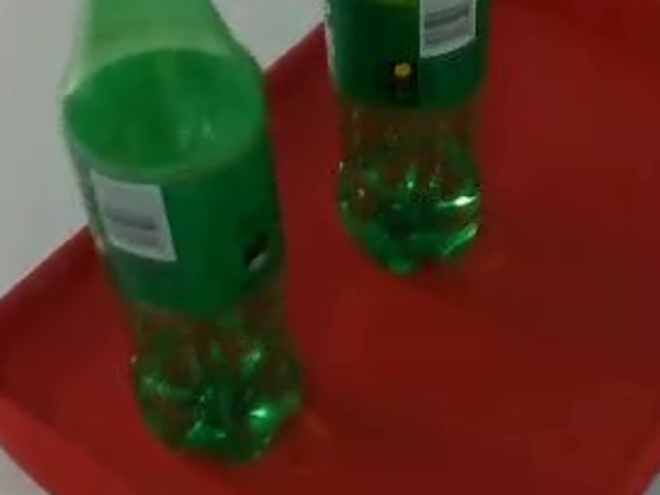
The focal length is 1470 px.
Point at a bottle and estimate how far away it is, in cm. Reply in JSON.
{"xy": [161, 95], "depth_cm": 42.5}
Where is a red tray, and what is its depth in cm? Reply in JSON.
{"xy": [501, 399], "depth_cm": 57.1}
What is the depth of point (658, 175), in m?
0.65
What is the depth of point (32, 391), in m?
0.57
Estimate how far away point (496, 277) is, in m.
0.61
